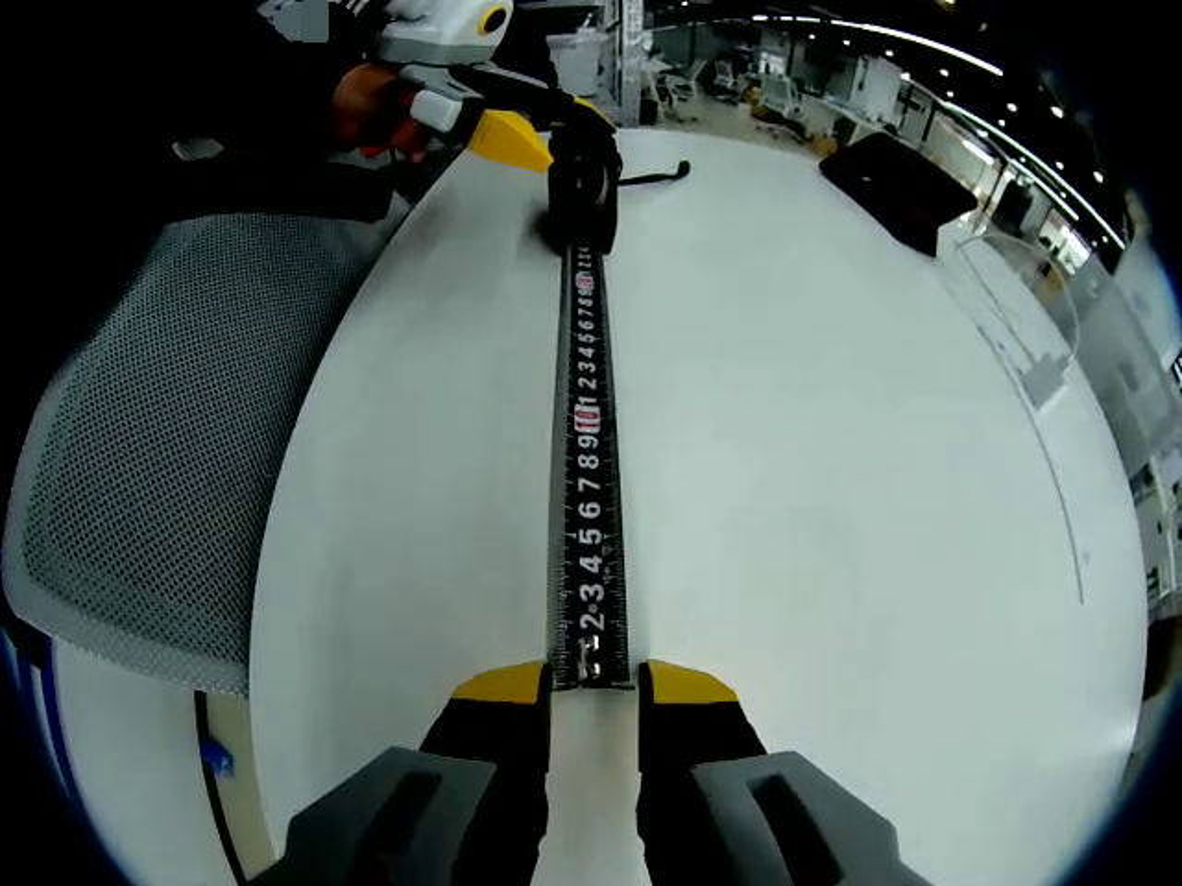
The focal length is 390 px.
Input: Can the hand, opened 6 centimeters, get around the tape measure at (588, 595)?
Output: yes
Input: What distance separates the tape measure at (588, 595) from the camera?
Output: 13 centimeters
